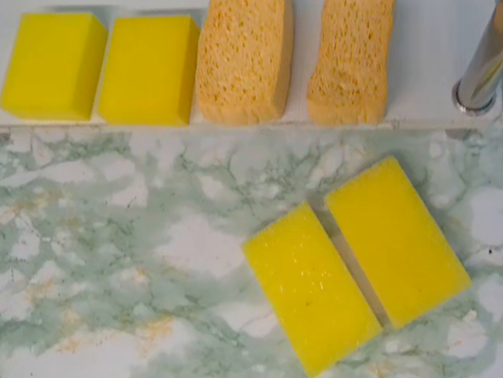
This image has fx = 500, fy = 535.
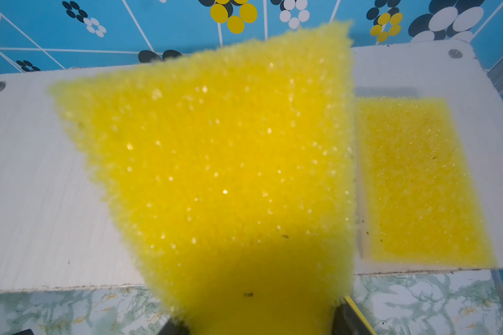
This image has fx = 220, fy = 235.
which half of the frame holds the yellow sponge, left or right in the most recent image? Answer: Right
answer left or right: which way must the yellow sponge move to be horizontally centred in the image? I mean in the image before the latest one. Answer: Left
